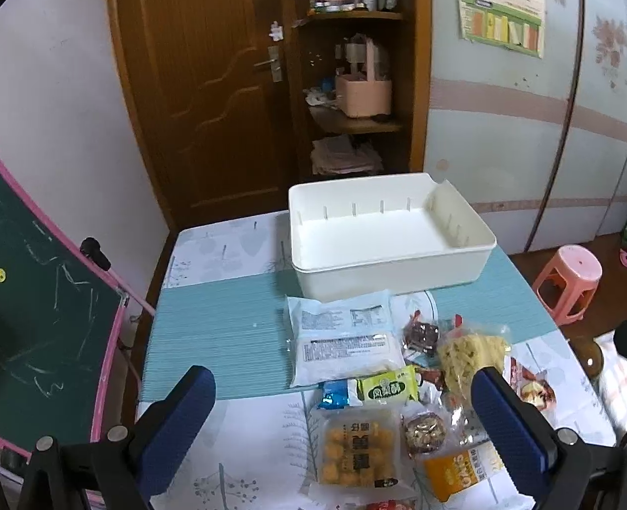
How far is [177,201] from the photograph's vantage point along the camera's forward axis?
170.3 centimetres

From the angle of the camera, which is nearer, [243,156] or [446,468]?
[446,468]

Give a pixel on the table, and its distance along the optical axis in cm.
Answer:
(208, 343), 43.5 cm

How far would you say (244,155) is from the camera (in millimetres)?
1593

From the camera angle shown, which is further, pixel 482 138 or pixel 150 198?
pixel 150 198

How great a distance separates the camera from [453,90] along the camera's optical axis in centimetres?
86.1

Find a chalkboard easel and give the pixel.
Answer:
(19, 294)

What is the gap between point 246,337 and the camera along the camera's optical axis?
438 mm

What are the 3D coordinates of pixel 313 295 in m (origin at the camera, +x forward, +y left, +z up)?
(0.441, 0.000, -0.059)

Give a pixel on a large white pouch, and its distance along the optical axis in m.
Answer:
[342,343], 0.367 m

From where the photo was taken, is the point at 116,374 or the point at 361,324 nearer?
the point at 361,324

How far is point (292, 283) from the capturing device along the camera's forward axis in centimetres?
51.3

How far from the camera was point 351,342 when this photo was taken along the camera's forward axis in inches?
14.49

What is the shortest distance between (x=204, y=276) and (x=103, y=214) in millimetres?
916

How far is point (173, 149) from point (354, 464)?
169.1 centimetres

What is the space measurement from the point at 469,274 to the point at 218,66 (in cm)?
146.0

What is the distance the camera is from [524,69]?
30.96 inches

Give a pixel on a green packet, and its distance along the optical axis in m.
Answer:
[387,388], 0.329 m

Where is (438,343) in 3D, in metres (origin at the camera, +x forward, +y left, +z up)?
(0.368, -0.164, -0.115)

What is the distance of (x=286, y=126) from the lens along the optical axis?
1.522 m

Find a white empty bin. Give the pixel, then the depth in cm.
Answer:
[387,239], 57.4 cm

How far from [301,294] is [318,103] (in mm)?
1090
